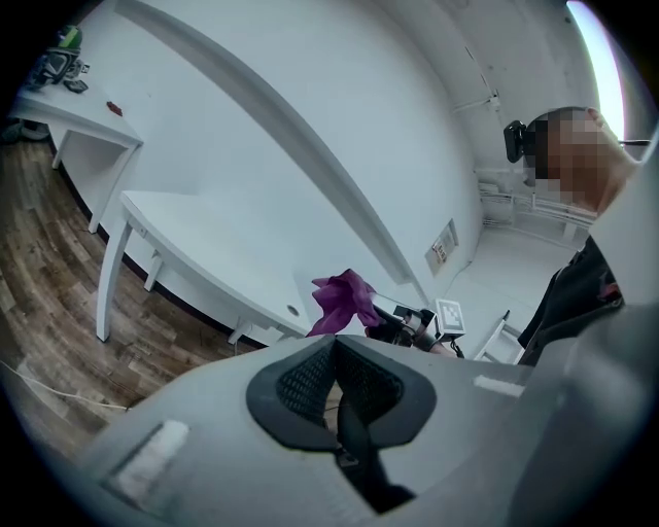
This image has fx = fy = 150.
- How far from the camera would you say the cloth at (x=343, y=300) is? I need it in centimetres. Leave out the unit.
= 25.9
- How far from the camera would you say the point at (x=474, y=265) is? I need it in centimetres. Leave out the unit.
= 170.1
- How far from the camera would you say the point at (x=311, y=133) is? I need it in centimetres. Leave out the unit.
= 74.0
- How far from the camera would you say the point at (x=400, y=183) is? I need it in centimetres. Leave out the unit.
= 100.8
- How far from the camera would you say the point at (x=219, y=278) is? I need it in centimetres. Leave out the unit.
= 39.4
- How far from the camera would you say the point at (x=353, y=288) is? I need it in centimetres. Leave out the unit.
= 23.3
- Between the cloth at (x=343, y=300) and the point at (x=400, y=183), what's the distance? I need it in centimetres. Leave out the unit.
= 107.3
